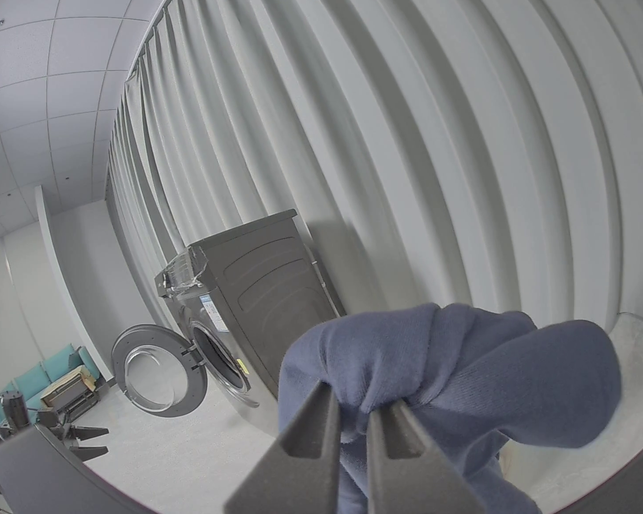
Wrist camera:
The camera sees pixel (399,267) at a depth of 0.898 m.
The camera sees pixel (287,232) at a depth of 0.808 m.
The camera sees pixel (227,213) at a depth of 1.322 m.
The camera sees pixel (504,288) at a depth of 0.653 m.
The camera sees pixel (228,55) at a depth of 0.944 m.
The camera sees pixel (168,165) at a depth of 1.519 m.
